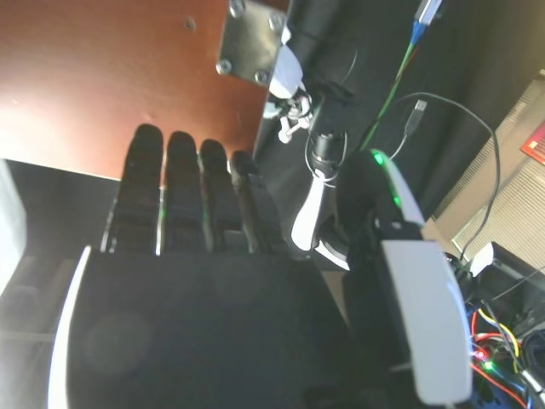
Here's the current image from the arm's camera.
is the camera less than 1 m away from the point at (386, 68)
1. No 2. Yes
2.
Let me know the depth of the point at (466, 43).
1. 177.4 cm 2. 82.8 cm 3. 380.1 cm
2.
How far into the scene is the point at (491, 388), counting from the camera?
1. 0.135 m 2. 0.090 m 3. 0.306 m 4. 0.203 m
3.
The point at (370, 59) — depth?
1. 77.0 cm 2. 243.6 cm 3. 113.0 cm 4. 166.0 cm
1.
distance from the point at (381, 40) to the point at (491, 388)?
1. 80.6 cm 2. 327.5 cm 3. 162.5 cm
1.
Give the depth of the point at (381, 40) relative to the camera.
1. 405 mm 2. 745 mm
2.
